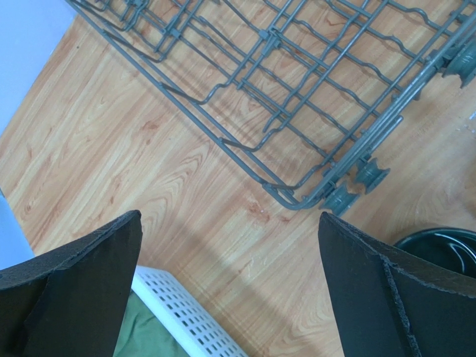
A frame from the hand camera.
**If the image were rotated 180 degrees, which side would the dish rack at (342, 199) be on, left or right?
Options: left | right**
left

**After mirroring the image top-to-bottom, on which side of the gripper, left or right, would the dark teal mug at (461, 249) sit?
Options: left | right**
right

